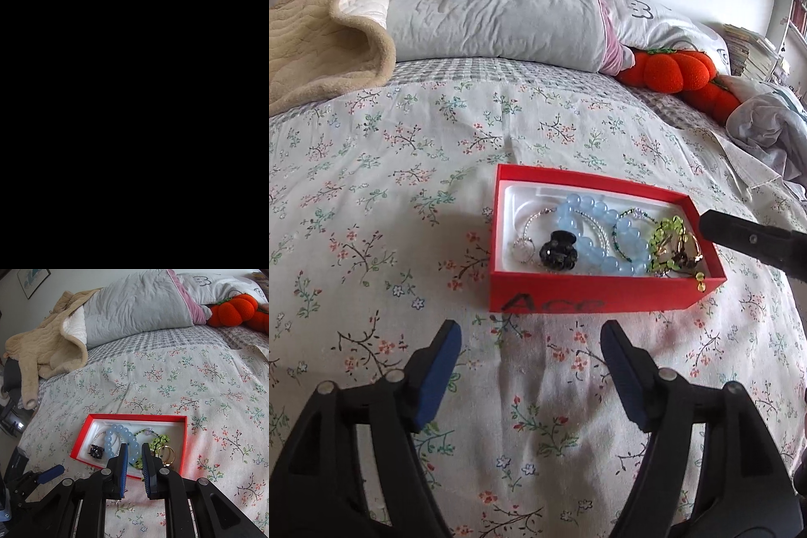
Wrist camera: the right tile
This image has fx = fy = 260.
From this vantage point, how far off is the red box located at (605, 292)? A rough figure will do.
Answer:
0.16 m
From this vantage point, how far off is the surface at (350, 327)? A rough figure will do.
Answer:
0.14 m
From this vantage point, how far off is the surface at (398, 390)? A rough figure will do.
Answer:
0.07 m
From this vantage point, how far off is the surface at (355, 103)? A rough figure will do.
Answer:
0.25 m
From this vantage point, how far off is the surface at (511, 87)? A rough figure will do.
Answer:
0.32 m
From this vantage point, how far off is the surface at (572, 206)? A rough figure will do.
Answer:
0.19 m
